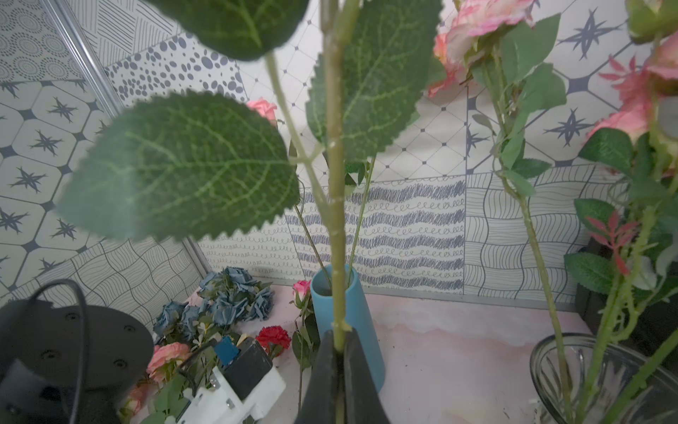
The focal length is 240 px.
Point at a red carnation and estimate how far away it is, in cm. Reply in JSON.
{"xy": [274, 339], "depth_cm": 47.8}
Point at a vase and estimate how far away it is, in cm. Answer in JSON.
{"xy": [358, 318], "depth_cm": 33.7}
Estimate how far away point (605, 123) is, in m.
0.189
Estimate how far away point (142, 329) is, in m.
0.148
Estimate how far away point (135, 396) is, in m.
0.469
